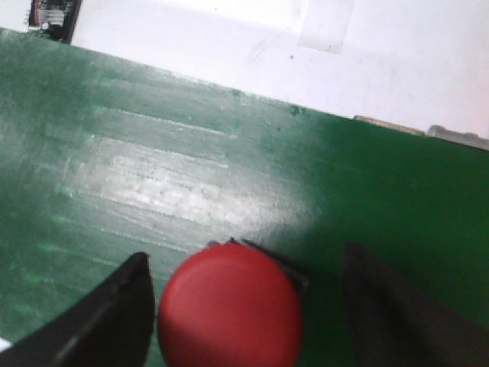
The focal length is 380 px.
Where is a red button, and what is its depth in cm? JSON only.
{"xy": [230, 307], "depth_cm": 9.4}
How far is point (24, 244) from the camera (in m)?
0.189
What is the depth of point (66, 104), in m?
0.198
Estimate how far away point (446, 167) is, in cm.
16.8
